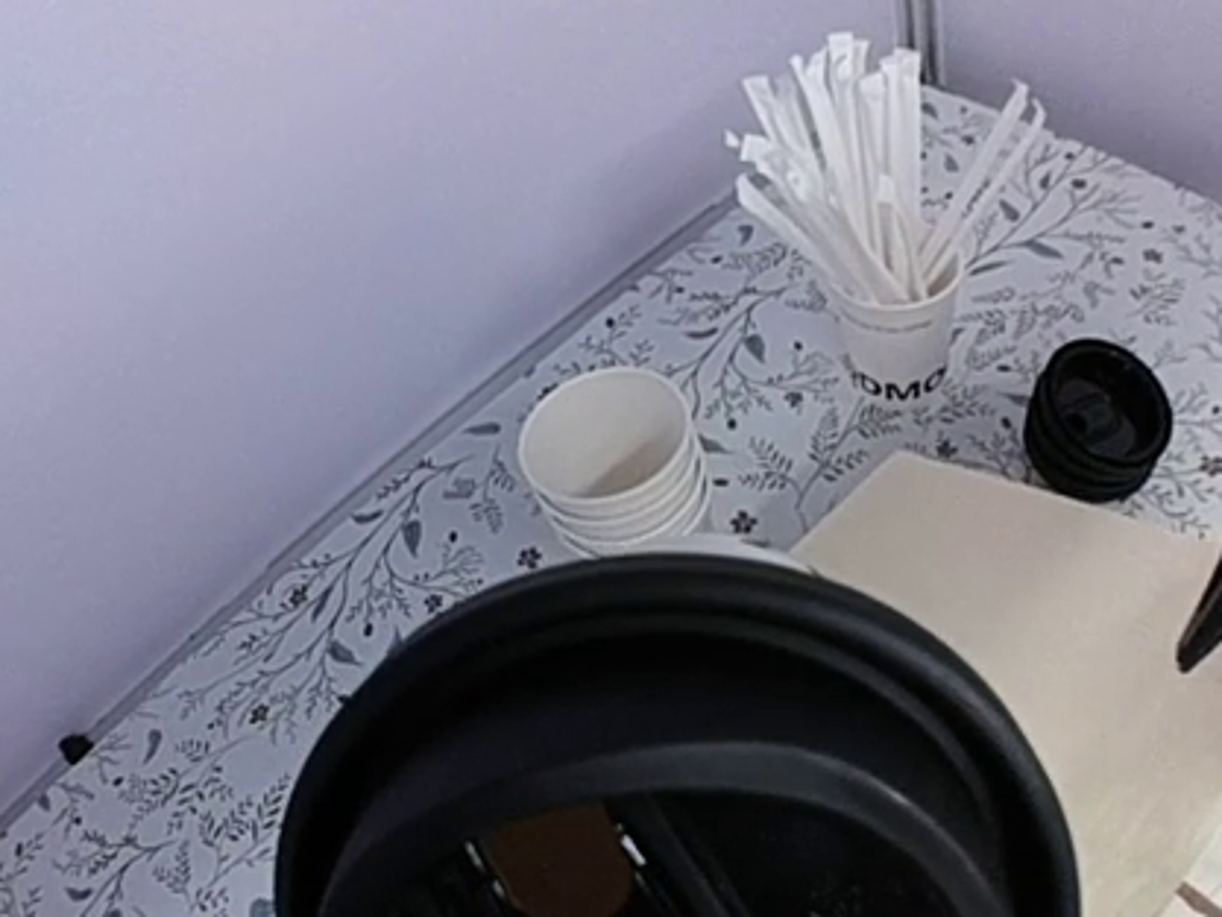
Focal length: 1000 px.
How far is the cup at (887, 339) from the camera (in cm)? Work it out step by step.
Actual size: about 7.4 cm
Edge pixels: (844, 353), (954, 320)
Apparent size = sqrt((954 - 844)^2 + (353 - 320)^2) = 115 px
Depth = focal length * actual size / apparent size = 1000 * 7.4 / 115 = 64.3 cm
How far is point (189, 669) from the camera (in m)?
0.67
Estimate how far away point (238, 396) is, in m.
0.63
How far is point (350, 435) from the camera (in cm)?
71.4
